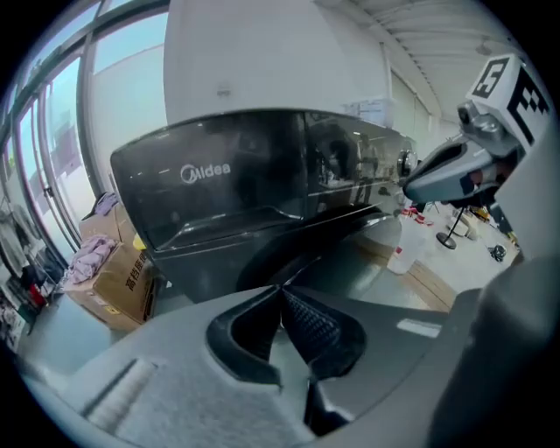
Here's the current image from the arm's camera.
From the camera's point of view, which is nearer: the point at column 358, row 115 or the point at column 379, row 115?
The point at column 379, row 115.
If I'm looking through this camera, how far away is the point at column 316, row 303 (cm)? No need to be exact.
~8 centimeters.
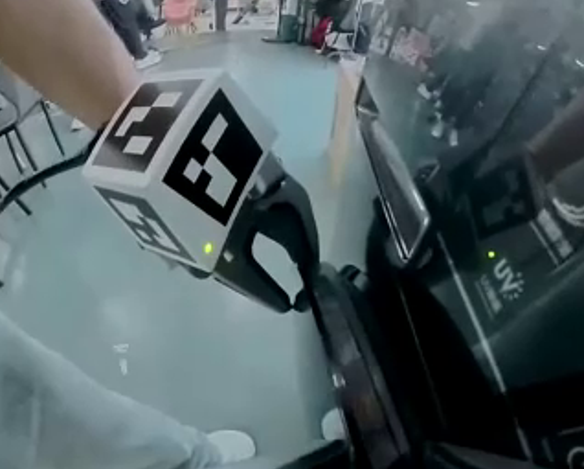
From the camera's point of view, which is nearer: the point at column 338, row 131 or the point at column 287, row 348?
The point at column 287, row 348.
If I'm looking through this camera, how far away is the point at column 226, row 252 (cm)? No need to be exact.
~21 centimeters.
